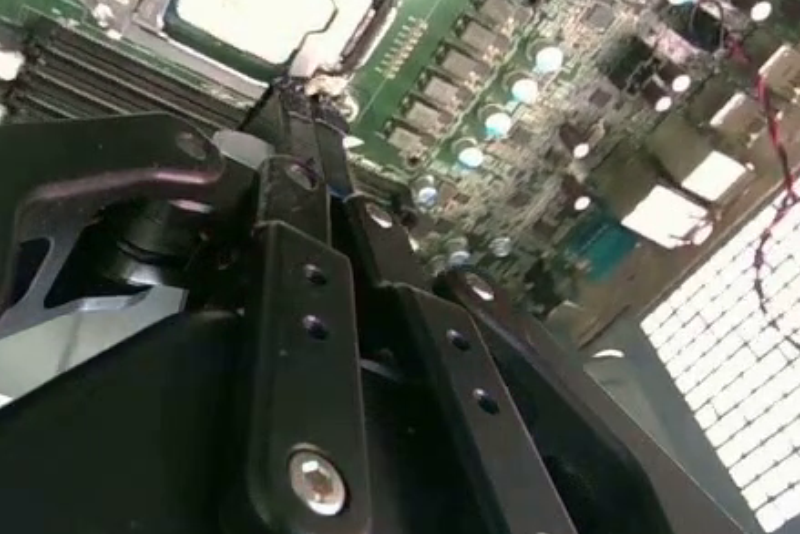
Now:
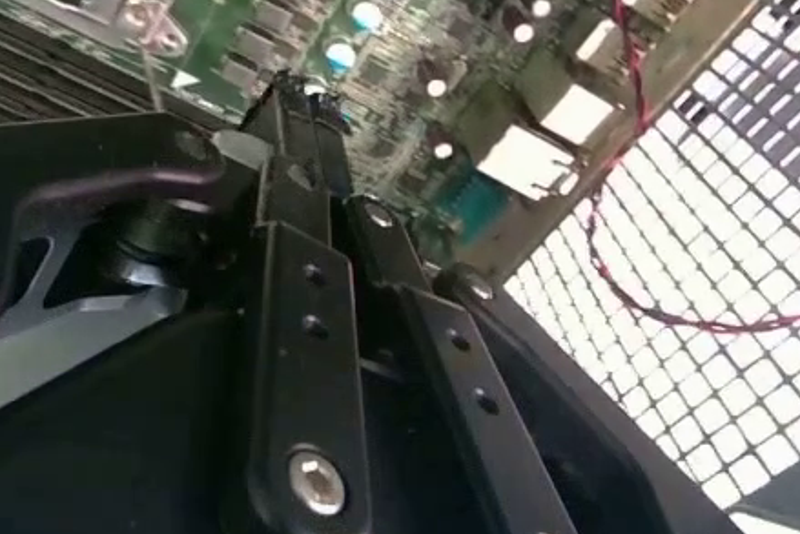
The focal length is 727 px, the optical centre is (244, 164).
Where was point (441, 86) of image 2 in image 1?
[585, 148]
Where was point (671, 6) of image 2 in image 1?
[798, 82]
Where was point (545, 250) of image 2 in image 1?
[683, 292]
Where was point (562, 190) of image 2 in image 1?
[695, 240]
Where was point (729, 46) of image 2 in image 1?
out of view
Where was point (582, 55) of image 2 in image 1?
[713, 121]
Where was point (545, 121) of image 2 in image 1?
[685, 180]
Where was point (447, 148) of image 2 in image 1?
[586, 201]
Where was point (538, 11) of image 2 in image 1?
[678, 86]
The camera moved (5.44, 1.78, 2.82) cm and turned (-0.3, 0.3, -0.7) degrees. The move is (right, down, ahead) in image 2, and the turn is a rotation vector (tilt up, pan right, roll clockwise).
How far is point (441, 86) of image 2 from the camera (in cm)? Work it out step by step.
In image 1: (585, 148)
Lens distortion: small
With the camera's turn undone = (585, 148) rotated by (0.3, -0.3, 0.7) degrees = (581, 148)
Disparity in x = 581 - 441 = 140 px
Pixels from centre = 581 - 244 = 337 px
Depth = (focal length * move right - pixels from centre * move ahead) / disparity = (727 * 5.44 - 337 * 2.82) / 140 = (3954.88 - 950.34) / 140 = 3004.54 / 140 = 21.5 cm
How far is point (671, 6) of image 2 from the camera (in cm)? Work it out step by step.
In image 1: (798, 82)
Lens distortion: too large to triangulate
Depth: about 18.9 cm
